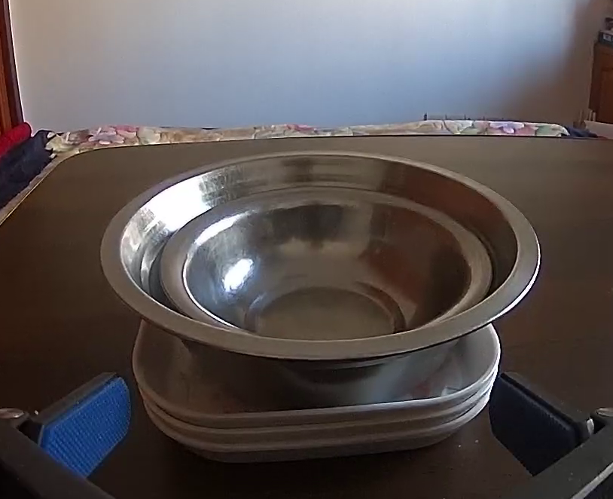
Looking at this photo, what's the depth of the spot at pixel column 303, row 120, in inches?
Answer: Roughly 85.0 inches.
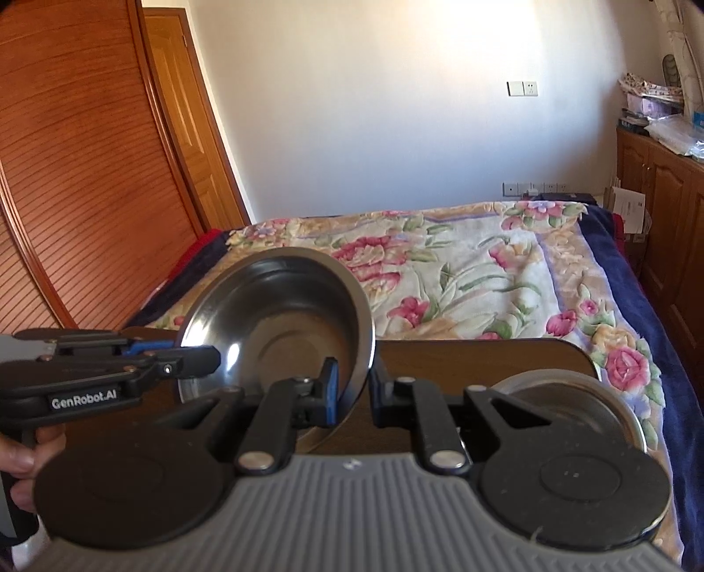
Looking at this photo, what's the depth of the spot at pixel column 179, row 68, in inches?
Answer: Roughly 57.7 inches.
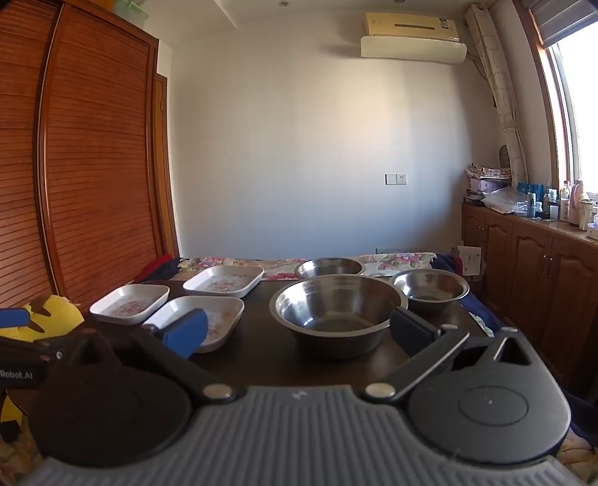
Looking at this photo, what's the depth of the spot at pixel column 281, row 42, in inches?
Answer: Roughly 71.4 inches.
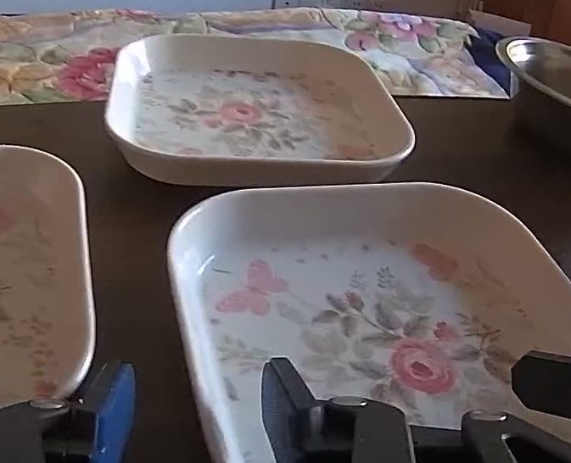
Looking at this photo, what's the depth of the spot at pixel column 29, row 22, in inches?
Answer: Roughly 43.6 inches.
